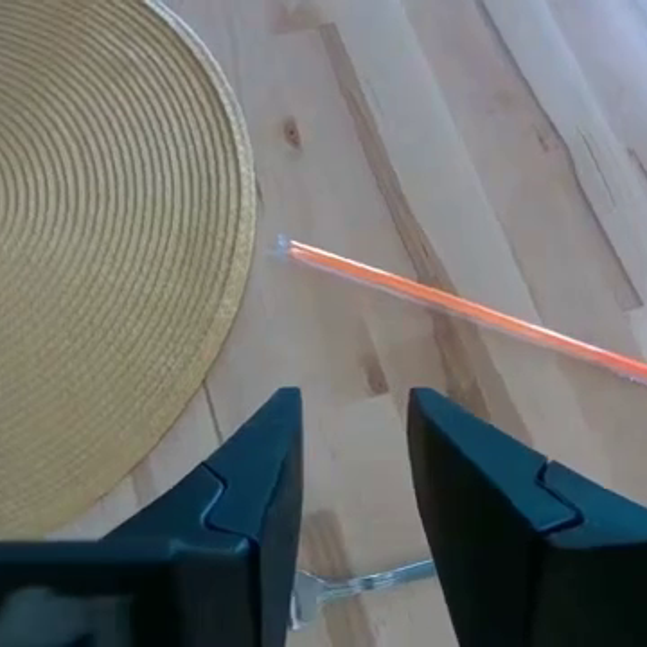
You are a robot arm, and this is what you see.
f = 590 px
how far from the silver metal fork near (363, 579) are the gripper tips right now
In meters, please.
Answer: 0.186 m
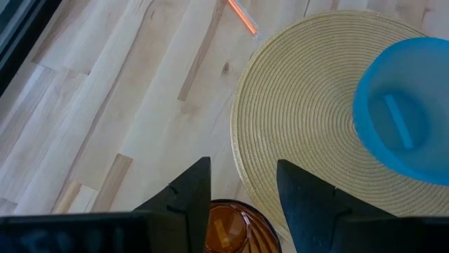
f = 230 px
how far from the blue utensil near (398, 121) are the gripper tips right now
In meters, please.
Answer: 0.304 m
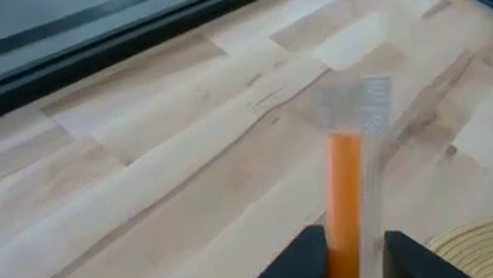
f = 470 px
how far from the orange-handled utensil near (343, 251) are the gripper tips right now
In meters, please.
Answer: 0.015 m
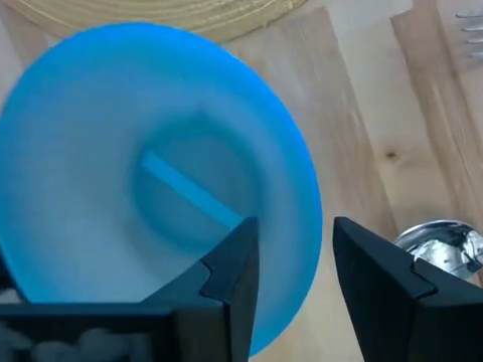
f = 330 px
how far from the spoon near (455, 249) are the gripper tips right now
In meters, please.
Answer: 0.120 m
